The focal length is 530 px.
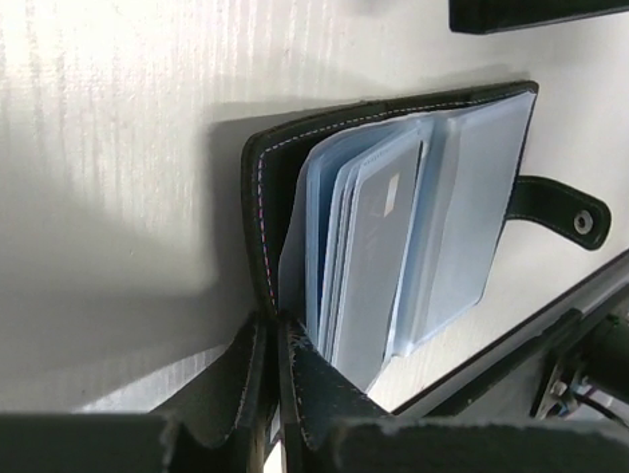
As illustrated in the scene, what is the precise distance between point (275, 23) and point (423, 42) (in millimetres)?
55

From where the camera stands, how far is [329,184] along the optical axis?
114 mm

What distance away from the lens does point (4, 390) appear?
0.095 meters

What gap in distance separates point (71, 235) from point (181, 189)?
23 mm

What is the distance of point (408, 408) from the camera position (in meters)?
0.254

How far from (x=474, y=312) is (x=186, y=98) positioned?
0.652 ft

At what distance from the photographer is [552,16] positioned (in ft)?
0.382

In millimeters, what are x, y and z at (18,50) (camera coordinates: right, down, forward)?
(-45, -28, 77)

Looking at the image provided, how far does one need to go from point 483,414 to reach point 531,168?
135 mm

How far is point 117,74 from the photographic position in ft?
0.290

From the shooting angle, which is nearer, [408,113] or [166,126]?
[166,126]

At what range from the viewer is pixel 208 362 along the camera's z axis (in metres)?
0.132

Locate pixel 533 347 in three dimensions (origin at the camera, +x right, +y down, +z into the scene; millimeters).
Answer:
(131, 67, 320)

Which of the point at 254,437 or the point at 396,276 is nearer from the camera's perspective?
the point at 254,437

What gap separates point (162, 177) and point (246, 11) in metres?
0.036

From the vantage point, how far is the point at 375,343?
15.9 centimetres

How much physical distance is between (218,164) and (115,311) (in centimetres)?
3.8

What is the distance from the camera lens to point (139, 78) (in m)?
0.091

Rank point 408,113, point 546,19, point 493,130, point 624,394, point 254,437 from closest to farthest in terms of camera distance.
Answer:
point 254,437 → point 546,19 → point 408,113 → point 493,130 → point 624,394

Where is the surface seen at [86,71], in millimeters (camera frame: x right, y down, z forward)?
(-37, -27, 85)

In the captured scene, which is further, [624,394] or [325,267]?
[624,394]

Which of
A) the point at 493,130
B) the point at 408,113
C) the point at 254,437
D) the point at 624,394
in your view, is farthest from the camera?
the point at 624,394

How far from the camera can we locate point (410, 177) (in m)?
0.141
